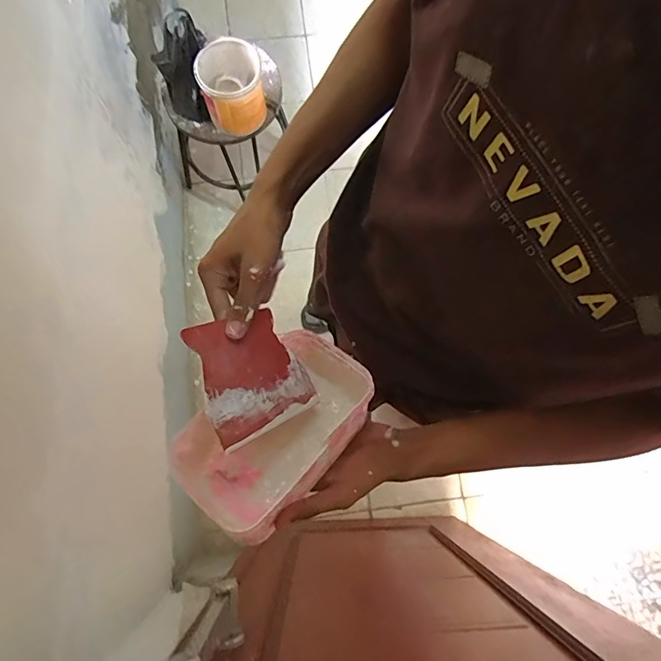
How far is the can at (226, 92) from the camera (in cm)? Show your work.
Edge pixels: (223, 36), (237, 137)
Real span ≈ 24.8 cm
Span in pixels = √((237 - 223)² + (137 - 36)²) = 102 px
Focal length ≈ 460 px
Distance from the camera = focal length · real span / span in pixels = 460 · 24.8 / 102 = 111.8 cm
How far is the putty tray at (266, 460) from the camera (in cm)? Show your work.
Edge pixels: (350, 356), (201, 510)
Real span ≈ 20.3 cm
Span in pixels = √((350 - 201)² + (510 - 356)²) = 214 px
Distance from the camera = focal length · real span / span in pixels = 460 · 20.3 / 214 = 43.6 cm
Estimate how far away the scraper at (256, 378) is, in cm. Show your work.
Edge pixels: (187, 327), (243, 441)
Real span ≈ 11.4 cm
Span in pixels = √((243 - 187)² + (441 - 327)²) = 127 px
Distance from the camera = focal length · real span / span in pixels = 460 · 11.4 / 127 = 41.3 cm
